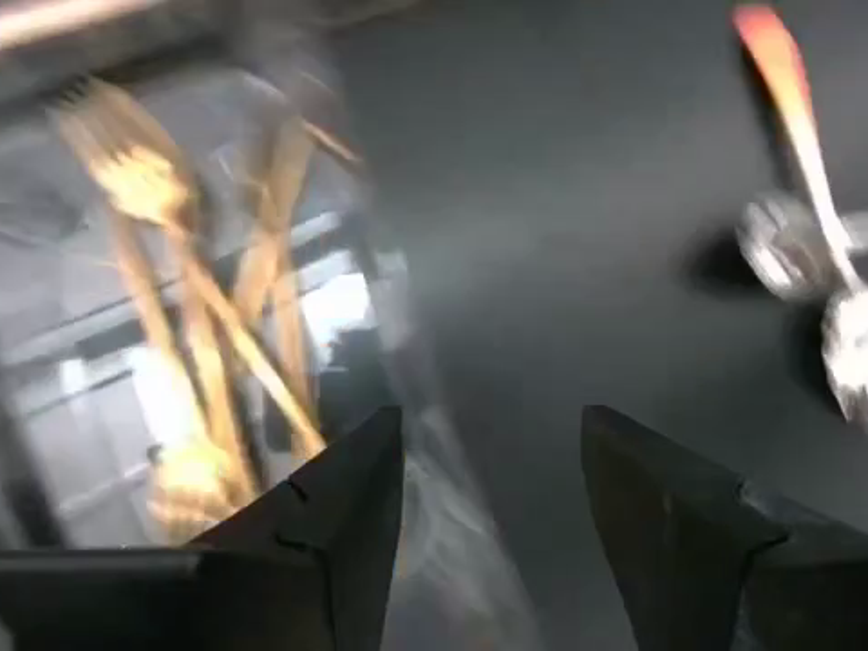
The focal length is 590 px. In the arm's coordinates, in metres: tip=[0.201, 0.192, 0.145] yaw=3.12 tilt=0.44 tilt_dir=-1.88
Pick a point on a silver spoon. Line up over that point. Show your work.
Silver spoon: pixel (863, 344)
Going straight down, the gripper lands at: (421, 399)
Error right in the picture ≈ 0.210 m
Error up in the picture ≈ 0.025 m
Picture right, in the arm's axes = (cos(yaw), sin(yaw)) = (cos(3.12), sin(3.12)) = (-1.000, 0.022)
Picture up, in the arm's axes = (-sin(yaw), cos(yaw)) = (-0.022, -1.000)
Move = error right × picture right + error up × picture up = 0.210 × (-1.000, 0.022) + 0.025 × (-0.022, -1.000) = (-0.211, -0.020) m
Target = tip + move = (0.201, 0.192) + (-0.211, -0.020) = (-0.010, 0.172) m
Distance to move = √((-0.211)² + (-0.020)²) = 0.212 m
Lined up before moving (within 0.02 m)? 0.212 ≥ 0.02, so no
